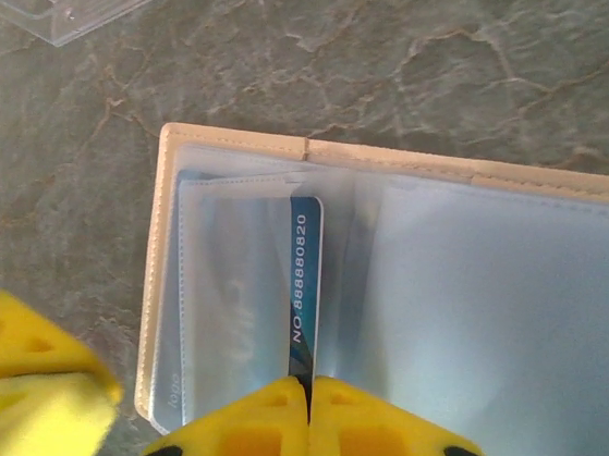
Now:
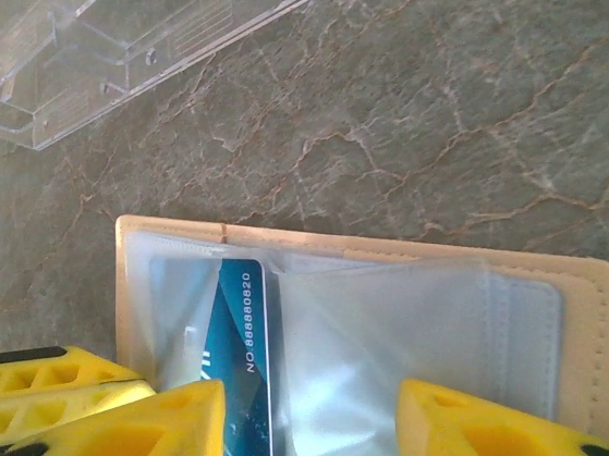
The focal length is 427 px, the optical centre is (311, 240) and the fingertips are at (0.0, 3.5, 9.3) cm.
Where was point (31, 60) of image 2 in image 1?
out of view
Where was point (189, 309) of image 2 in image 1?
[240, 240]
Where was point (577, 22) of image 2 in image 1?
out of view
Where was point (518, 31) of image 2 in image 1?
out of view
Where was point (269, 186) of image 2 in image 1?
[357, 95]
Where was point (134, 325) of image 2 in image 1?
[169, 254]
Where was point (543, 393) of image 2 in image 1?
out of view
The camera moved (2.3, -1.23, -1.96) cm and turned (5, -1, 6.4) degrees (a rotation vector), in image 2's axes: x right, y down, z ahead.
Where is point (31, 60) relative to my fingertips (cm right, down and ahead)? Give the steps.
In image 1: out of view, so can't triangulate
Depth ≈ 21.8 cm
Right of the camera ≈ -14.5 cm
Down from the camera ≈ -9.3 cm
Offset = (right, down, depth) - fingertips = (-14.5, -9.3, 21.8) - (0.0, 3.5, 9.3) = (-14.5, -12.8, 12.5) cm
Is that point where the fingertips would close? no
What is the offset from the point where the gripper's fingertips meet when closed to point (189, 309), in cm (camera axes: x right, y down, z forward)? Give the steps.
In image 1: (240, 240)
Lens distortion: small
Without the rotation = (240, 240) rotated by (-5, 1, -6.4) degrees = (250, 285)
Shift in x = 250 - 189 = 61 px
Pixels from centre = 250 - 311 = -61 px
Depth = (focal length × move right - pixels from centre × move ahead) / shift = (427 × 2.3 - (-61) × (-1.96)) / 61 = (982.1 - 119.56) / 61 = 862.54 / 61 = 14.1 cm
Right of the camera = (x - centre x) × depth / focal length = (189 - 311) × 14.1 / 427 = -4.0 cm
Down from the camera = (y - centre y) × depth / focal length = (309 - 240) × 14.1 / 427 = 2.3 cm
Offset = (right, down, depth) - fingertips = (-4.0, 2.3, 14.1) - (0.0, 3.5, 9.3) = (-4.0, -1.2, 4.8) cm
Is that point where the fingertips would close? no
